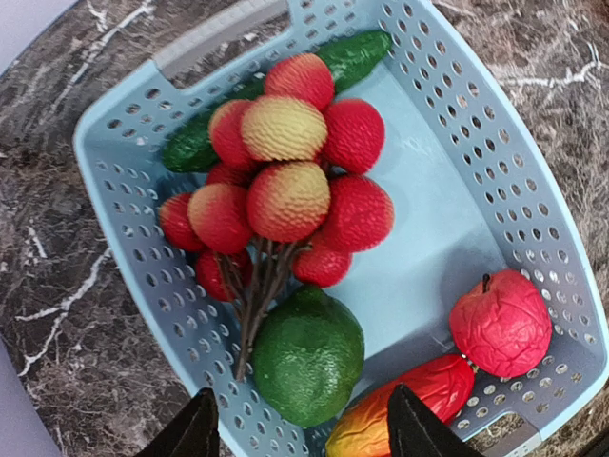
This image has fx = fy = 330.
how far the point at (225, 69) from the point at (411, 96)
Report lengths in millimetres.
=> 130 millimetres
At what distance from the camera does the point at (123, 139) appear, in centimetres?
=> 18.0 centimetres
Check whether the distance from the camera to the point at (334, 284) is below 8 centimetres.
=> no
